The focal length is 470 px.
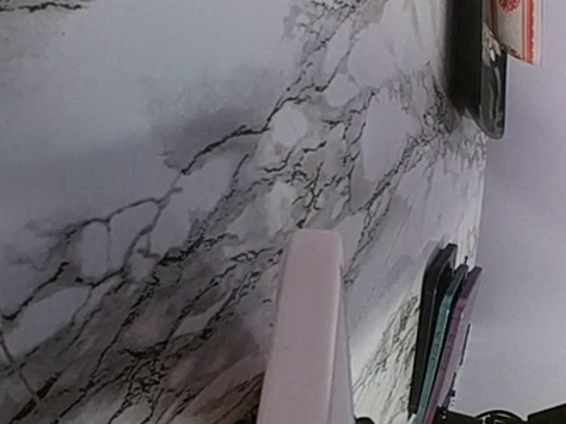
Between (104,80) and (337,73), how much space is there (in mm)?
105

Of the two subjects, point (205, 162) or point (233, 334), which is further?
point (233, 334)

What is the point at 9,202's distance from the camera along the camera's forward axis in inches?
2.89

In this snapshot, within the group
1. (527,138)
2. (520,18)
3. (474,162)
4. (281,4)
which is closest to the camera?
(281,4)

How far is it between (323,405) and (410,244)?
0.759 ft

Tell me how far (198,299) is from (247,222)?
0.027m

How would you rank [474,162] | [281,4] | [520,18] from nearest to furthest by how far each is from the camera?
[281,4] < [520,18] < [474,162]

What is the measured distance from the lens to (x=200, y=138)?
114 millimetres

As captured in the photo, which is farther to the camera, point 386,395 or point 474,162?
point 474,162

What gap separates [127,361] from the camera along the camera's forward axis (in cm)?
10.3

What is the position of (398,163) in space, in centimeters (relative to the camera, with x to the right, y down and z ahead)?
(6.2, -2.6, 24.8)

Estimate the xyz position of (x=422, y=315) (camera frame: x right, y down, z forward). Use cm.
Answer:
(10.6, 8.0, 34.8)

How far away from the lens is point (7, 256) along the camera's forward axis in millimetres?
74

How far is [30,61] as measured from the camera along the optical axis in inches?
2.83

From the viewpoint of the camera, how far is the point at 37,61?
73 mm

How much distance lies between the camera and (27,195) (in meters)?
0.076

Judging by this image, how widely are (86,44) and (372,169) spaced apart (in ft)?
0.515

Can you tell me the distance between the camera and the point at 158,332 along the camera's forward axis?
11.1cm

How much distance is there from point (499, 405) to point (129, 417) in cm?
77.0

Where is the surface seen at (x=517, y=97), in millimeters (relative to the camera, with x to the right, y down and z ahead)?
(324, -157, 588)

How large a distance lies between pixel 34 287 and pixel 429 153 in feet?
0.881

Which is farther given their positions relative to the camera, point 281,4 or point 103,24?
point 281,4

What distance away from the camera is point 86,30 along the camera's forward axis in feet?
0.264
